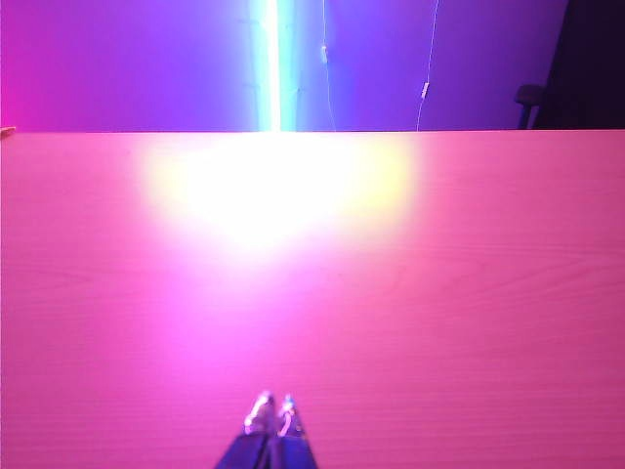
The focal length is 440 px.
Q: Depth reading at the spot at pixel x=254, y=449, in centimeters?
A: ~8.0 centimeters
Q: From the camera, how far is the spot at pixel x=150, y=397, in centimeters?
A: ~27.0 centimeters
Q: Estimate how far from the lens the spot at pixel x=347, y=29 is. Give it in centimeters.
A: ~169.3 centimeters
